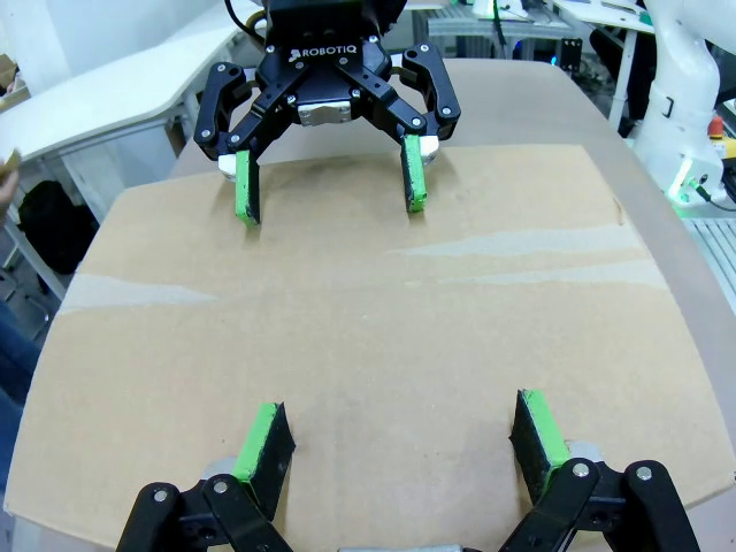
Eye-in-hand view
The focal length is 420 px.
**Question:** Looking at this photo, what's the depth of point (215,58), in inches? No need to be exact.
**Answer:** About 37 inches.

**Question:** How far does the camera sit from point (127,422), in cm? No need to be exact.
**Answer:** About 16 centimetres.

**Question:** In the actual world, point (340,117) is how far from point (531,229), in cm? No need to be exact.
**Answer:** About 13 centimetres.

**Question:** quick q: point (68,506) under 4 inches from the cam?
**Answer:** No.

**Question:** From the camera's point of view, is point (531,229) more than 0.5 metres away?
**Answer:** No.

